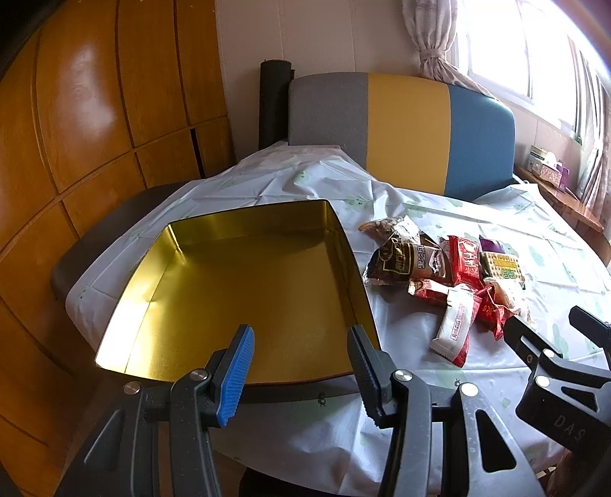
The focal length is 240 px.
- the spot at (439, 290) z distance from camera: 20.8 cm
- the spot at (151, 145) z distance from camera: 76.9 cm
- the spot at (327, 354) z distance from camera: 18.9 cm
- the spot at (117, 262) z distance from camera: 32.9 cm
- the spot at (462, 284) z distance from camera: 21.5 cm
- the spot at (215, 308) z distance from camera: 23.8 cm
